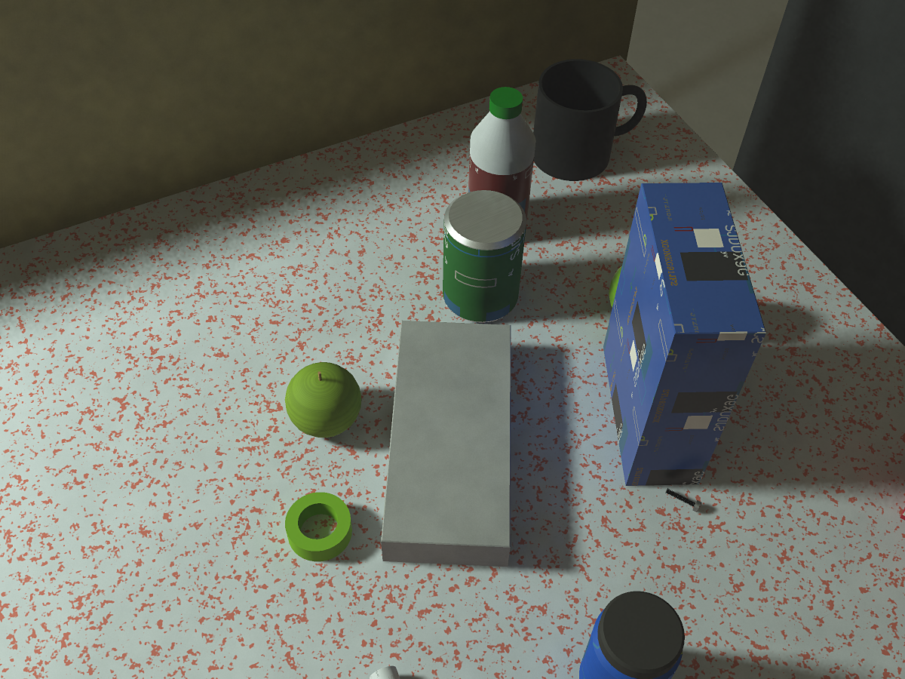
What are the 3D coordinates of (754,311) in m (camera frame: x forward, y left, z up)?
(0.679, -0.210, 0.019)

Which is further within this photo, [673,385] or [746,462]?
[746,462]

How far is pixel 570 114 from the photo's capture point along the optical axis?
99.2 cm

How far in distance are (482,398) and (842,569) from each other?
0.324 m

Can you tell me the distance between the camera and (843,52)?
1.236m

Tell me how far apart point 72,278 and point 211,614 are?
39.0 cm

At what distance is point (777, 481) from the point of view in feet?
2.752

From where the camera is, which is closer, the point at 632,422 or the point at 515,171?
the point at 632,422

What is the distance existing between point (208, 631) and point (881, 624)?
0.521 meters

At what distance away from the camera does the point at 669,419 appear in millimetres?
752

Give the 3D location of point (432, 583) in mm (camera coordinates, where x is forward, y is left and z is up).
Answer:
(776, 16, -194)

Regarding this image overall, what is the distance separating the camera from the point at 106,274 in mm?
967

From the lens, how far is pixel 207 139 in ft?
3.302

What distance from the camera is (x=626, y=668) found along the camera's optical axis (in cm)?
63.8

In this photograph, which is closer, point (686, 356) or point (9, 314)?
point (686, 356)

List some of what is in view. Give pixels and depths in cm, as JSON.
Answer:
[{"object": "box", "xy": [679, 333], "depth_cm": 66.7}, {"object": "bottle", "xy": [503, 149], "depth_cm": 90.6}]

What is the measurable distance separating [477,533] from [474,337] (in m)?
0.194

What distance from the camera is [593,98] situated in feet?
3.510
